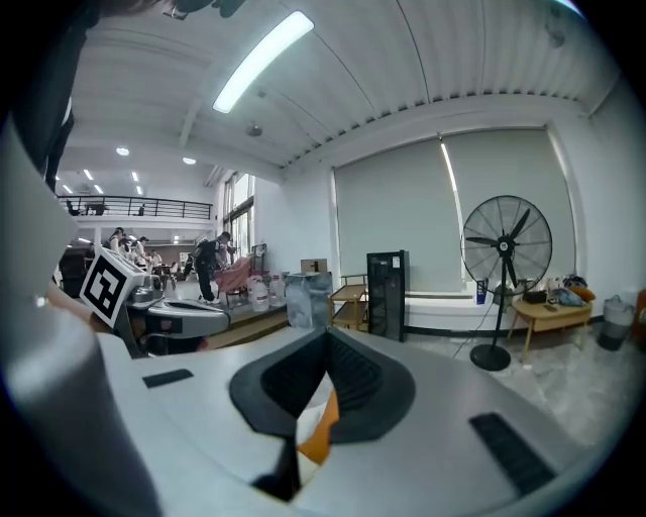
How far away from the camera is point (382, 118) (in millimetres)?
1644

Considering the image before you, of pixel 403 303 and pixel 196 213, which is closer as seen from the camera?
pixel 403 303

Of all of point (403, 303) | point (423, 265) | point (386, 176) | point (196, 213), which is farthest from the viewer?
point (196, 213)

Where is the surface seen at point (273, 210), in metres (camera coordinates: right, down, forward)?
(-1.225, -1.034, 3.305)

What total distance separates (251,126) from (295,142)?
1.00 metres

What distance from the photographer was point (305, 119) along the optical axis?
66.46 inches

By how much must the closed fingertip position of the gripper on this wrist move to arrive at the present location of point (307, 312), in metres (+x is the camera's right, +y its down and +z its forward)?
(-0.249, 0.709, 1.848)

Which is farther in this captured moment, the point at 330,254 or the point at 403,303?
the point at 330,254

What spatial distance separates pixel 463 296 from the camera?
4.878 feet

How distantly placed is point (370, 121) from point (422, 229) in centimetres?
171.8

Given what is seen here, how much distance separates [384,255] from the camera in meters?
1.47

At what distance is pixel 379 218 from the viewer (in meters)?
2.11

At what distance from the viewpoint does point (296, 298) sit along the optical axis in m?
2.07

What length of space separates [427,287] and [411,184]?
1391mm

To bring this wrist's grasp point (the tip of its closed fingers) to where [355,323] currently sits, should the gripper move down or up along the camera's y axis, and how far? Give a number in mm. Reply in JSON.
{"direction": "down", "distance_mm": 535}

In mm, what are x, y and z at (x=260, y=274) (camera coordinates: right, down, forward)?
(-1300, 368, 2865)

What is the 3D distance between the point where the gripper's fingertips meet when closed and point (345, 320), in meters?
1.33

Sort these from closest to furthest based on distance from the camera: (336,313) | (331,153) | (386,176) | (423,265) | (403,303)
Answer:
(403,303) < (336,313) < (423,265) < (386,176) < (331,153)

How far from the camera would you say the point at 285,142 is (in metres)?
2.15

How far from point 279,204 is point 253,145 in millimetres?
1307

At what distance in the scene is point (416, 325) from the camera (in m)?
1.64

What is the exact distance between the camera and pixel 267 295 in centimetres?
254.0

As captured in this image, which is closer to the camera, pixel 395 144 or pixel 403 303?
pixel 403 303

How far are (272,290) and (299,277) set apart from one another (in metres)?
0.93

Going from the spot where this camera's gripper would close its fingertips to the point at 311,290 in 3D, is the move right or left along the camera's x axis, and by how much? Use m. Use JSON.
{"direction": "left", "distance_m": 0.192}

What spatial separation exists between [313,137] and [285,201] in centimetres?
138.3

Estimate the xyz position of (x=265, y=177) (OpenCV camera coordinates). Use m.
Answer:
(-1.231, -1.595, 2.778)
